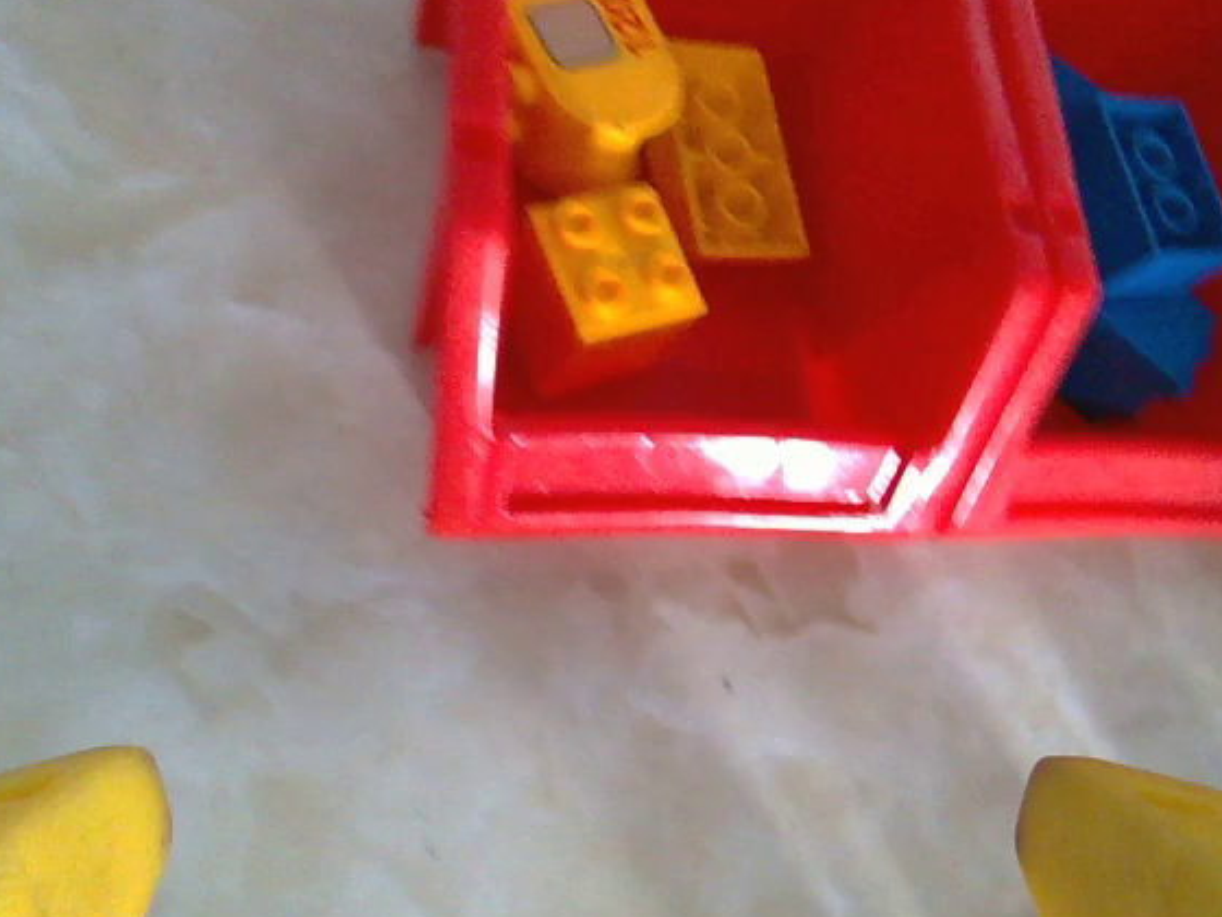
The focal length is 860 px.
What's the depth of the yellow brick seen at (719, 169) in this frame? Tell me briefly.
The distance from the camera to the yellow brick seen at (719, 169) is 224 mm.
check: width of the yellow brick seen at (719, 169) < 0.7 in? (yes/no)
No.
